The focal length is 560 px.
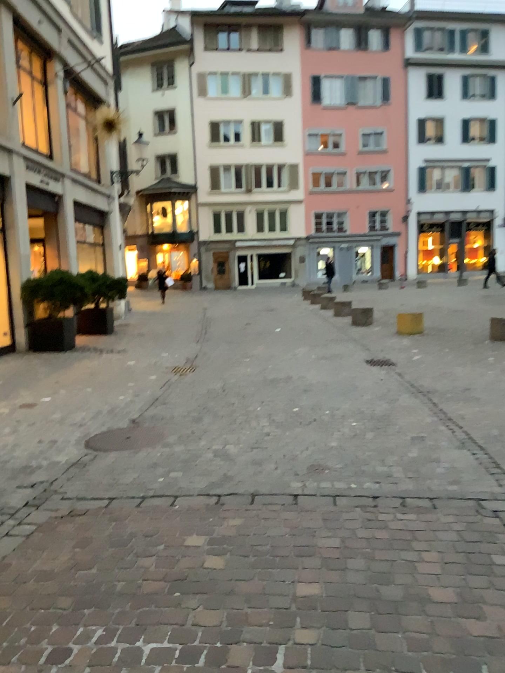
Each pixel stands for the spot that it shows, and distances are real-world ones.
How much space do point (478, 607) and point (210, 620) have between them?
1041mm

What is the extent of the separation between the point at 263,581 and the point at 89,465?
2034 millimetres

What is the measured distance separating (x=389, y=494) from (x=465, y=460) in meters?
0.84

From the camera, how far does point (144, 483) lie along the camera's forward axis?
3.59m

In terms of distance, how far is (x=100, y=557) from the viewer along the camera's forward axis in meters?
2.67

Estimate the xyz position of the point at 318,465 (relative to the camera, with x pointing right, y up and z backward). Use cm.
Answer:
(45, -91, -374)

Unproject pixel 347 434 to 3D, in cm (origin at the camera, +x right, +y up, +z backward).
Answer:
(76, -83, -441)

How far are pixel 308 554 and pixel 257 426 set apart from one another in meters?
2.19

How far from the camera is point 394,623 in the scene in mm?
2070

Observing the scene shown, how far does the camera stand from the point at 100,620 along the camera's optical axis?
7.17ft

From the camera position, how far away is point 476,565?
8.07ft

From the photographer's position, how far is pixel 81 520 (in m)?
3.09

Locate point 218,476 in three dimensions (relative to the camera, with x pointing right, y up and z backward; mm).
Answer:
(-217, -961, -3650)

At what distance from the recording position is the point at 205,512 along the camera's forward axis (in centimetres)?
309

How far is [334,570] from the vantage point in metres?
2.44

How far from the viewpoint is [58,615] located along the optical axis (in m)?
2.24
